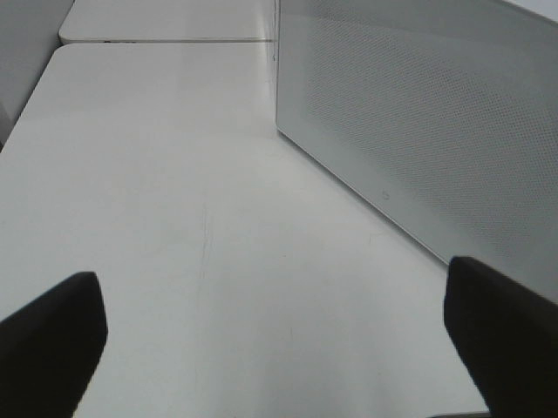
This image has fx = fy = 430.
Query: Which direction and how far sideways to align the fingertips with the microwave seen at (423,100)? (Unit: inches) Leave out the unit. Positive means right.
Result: 4.8
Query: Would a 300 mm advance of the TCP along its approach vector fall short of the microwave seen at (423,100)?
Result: nope
